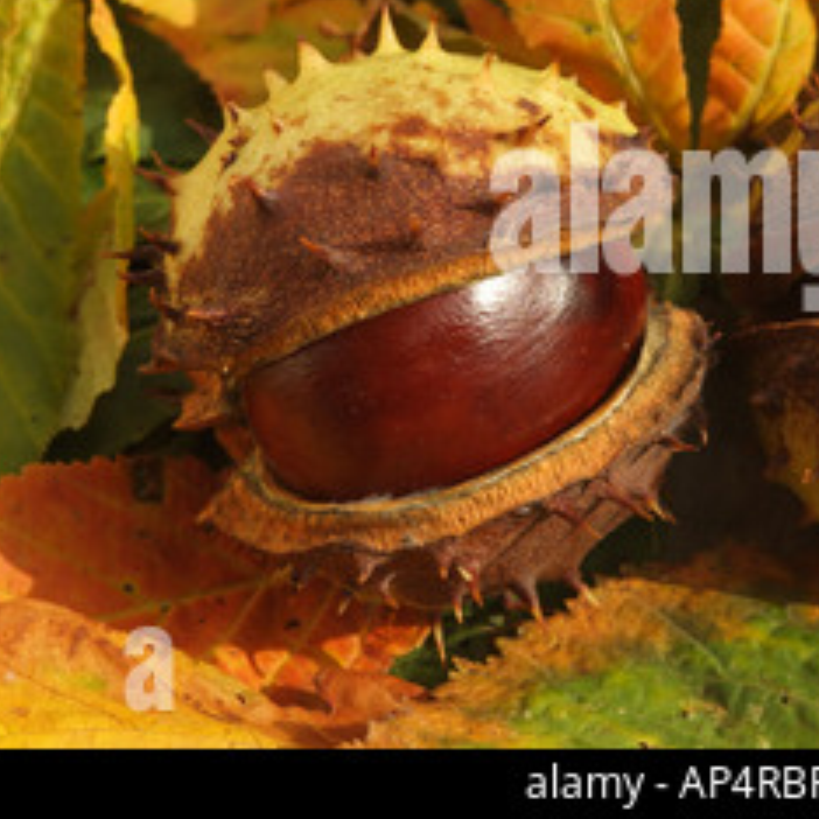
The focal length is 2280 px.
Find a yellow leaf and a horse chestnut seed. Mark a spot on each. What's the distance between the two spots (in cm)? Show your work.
Yellow leaf: pixel (106, 232), depth ≈ 23.5 cm
Horse chestnut seed: pixel (418, 334), depth ≈ 20.1 cm
Offset in the image plane ≈ 3.7 cm
Depth offset = 23.5 - 20.1 = 3.4 cm
Total distance = sqrt(offset in the image plane^2 + depth offset^2) = sqrt(3.7^2 + 3.4^2) = 5.0 cm
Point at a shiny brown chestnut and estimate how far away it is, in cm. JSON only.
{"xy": [446, 383], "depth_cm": 20.2}
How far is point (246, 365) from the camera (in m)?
0.205
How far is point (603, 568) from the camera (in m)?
0.233
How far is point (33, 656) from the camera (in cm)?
20.6
